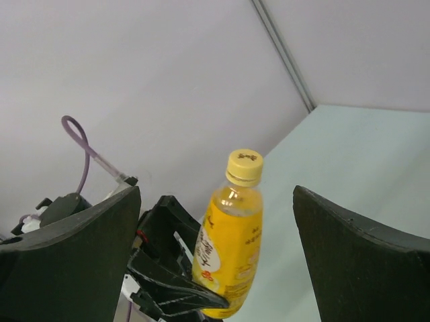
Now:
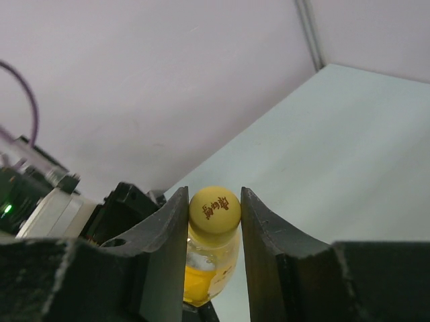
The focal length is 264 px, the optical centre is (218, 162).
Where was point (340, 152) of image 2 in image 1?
[339, 180]
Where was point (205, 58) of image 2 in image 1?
[207, 111]
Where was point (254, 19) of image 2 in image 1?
[246, 74]
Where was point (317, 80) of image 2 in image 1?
[310, 120]
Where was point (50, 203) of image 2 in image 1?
moved
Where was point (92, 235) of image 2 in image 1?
moved
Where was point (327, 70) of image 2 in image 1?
[318, 110]
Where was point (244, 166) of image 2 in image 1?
hidden
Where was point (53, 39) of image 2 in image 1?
[77, 107]
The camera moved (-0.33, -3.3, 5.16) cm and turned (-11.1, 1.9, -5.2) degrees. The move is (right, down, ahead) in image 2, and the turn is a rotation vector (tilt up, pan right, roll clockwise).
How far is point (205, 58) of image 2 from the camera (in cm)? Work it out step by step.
Same point in image 1: (207, 111)
Lens distortion: small
Corrected for the turn = (207, 111) rotated by (11.1, -1.9, 5.2) degrees = (205, 54)
Parallax in y = 54 − 58 = -4 px, too small to triangulate
Depth by eye ≈ 76.1 cm
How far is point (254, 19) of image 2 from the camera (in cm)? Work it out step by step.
Same point in image 1: (246, 74)
Lens distortion: small
Corrected for the turn = (246, 74) rotated by (11.1, -1.9, 5.2) degrees = (250, 16)
Parallax in x = 250 − 254 = -4 px, too small to triangulate
Depth by eye ≈ 76.4 cm
